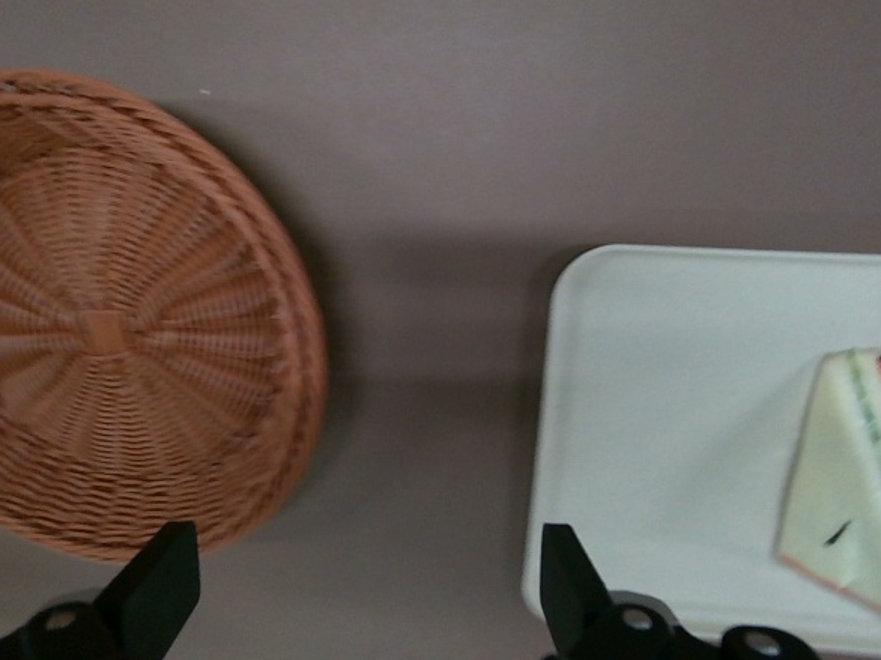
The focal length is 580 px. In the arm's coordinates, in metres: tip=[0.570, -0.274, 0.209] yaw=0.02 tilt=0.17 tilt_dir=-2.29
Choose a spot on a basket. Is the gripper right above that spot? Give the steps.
Basket: at (131, 357)
Spot straight below the gripper: (433, 332)
Offset right in the image ≈ -0.197 m
Offset up in the image ≈ -0.018 m
Image right, in the arm's axes = (cos(yaw), sin(yaw)) = (cos(0.02), sin(0.02)) = (1.000, 0.020)
Image up, in the arm's axes = (-sin(yaw), cos(yaw)) = (-0.020, 1.000)
Move = offset right · image right + offset up · image up = -0.197 · (1.000, 0.020) + (-0.018) · (-0.020, 1.000) = (-0.197, -0.022) m
New position = tip + move = (0.570, -0.274) + (-0.197, -0.022) = (0.373, -0.296) m
Length of the move = √((-0.197)² + (-0.022)²) = 0.198 m
Lined up (within 0.02 m)? 0.198 ≥ 0.02, so no
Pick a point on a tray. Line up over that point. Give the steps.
Tray: at (686, 351)
Spot straight below the gripper: (433, 332)
Offset right in the image ≈ 0.151 m
Offset up in the image ≈ -0.009 m
Image right, in the arm's axes = (cos(yaw), sin(yaw)) = (cos(0.02), sin(0.02)) = (1.000, 0.020)
Image up, in the arm's axes = (-sin(yaw), cos(yaw)) = (-0.020, 1.000)
Move = offset right · image right + offset up · image up = 0.151 · (1.000, 0.020) + (-0.009) · (-0.020, 1.000) = (0.151, -0.006) m
New position = tip + move = (0.570, -0.274) + (0.151, -0.006) = (0.721, -0.280) m
Length of the move = √(0.151² + (-0.006)²) = 0.151 m
Lined up before the move (within 0.02 m)? 0.151 ≥ 0.02, so no
